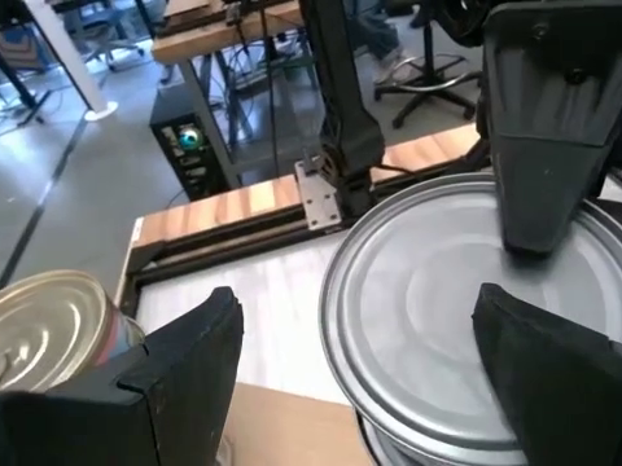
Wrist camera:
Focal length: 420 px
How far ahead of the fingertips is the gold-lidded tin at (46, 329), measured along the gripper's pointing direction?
About 2.5in
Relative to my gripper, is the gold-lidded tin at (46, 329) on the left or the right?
Left
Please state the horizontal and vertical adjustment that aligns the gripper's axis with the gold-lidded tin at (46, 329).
Left: 5.2in, then down: 1.9in
